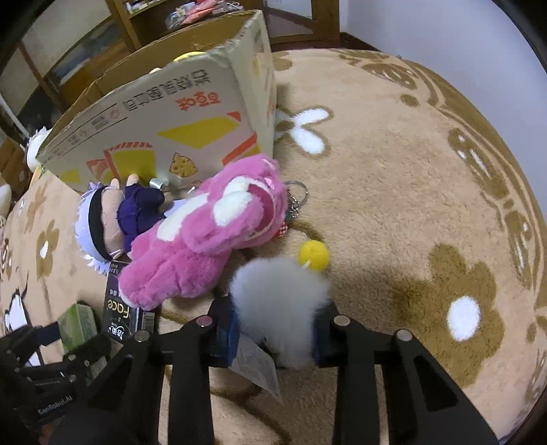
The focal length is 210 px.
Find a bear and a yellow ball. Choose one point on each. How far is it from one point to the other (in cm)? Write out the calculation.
Bear: pixel (212, 233), depth ≈ 9.0 cm
Yellow ball: pixel (314, 255), depth ≈ 10.0 cm
Gap in the image plane ≈ 4.8 cm
Depth gap = 10.0 - 9.0 = 1.0 cm
Distance = √(gap in the image plane² + depth gap²) = √(4.8² + 1.0²) = 4.9 cm
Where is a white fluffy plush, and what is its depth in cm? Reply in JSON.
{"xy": [280, 304], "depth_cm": 8.7}
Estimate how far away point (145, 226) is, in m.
0.137
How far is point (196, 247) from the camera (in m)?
0.096
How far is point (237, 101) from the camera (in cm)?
9.5
